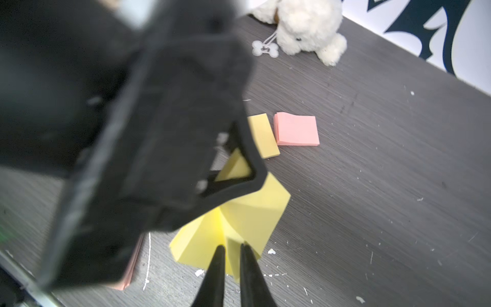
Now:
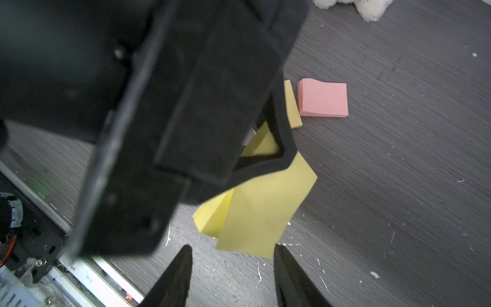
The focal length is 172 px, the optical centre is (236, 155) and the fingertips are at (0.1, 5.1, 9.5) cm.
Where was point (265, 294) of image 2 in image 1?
out of view
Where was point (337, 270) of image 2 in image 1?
[324, 298]
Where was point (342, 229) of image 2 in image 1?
[325, 254]
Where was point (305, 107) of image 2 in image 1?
[281, 137]
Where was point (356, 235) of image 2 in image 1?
[339, 259]
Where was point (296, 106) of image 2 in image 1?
[272, 136]
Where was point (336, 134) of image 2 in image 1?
[311, 161]
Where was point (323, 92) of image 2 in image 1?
[296, 124]
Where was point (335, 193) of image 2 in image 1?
[315, 218]
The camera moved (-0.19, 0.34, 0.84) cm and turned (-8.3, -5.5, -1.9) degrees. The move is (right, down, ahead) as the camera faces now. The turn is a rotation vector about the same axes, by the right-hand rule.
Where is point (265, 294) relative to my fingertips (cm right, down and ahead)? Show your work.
In image 1: out of view, so can't triangulate
Depth ≈ 23.6 cm
Right of the camera ≈ 4.0 cm
Down from the camera ≈ 17.8 cm
From the fingertips = (right, down, depth) - fingertips = (4.0, 17.8, 23.6) - (0.1, 5.1, 9.5) = (3.9, 12.7, 14.1) cm
Would the fingertips close on that exact spot? no
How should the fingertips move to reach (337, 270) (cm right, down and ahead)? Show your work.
In image 1: (324, 298)
Lens distortion: small
With the camera's turn undone = (324, 298) rotated by (8.3, 5.5, 1.9) degrees = (331, 269)
Shift in x = 331 - 337 = -6 px, too small to triangulate
Depth ≈ 24.0 cm
Right of the camera ≈ 14.2 cm
Down from the camera ≈ 15.0 cm
From the fingertips = (right, down, depth) - fingertips = (14.2, 15.0, 24.0) - (0.1, 5.1, 9.5) = (14.1, 9.9, 14.5) cm
Would the fingertips close on that exact spot? no
